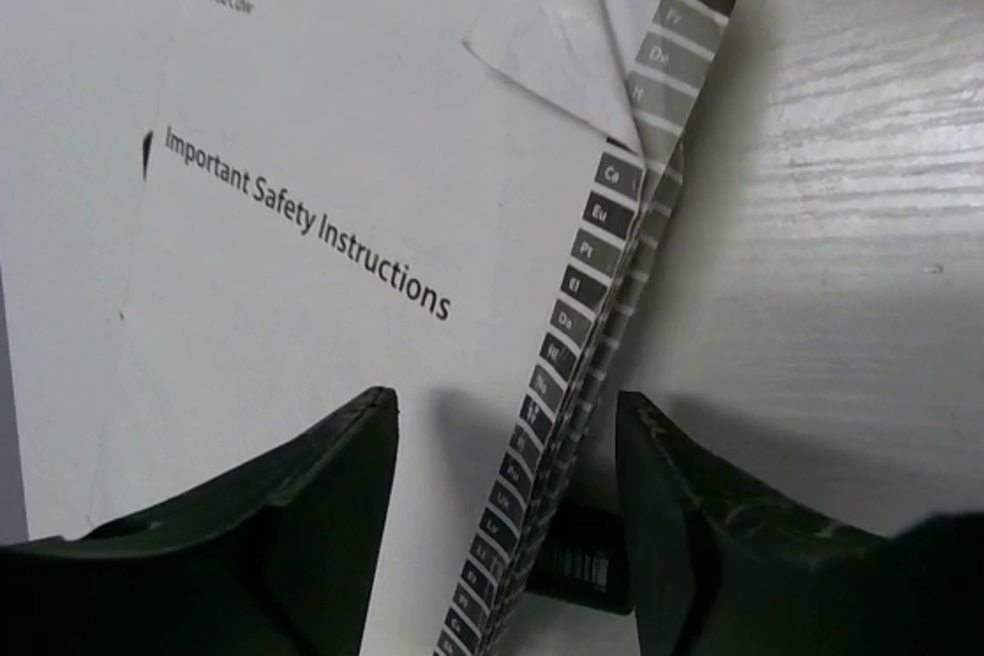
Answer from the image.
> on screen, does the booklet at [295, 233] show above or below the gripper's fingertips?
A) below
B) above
B)
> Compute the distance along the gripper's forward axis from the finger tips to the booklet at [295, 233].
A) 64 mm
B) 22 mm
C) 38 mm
A)
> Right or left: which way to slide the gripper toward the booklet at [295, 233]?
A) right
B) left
B)
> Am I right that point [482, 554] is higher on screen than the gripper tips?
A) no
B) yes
A)
